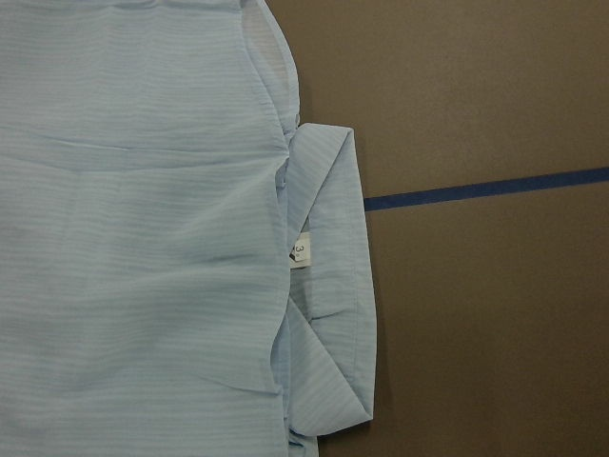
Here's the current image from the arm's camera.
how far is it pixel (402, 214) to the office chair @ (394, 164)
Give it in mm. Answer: not in this picture
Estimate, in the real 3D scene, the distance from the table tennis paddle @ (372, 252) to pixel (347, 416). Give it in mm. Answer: not in frame
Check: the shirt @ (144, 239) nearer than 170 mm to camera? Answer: no
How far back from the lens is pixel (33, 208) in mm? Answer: 355 mm
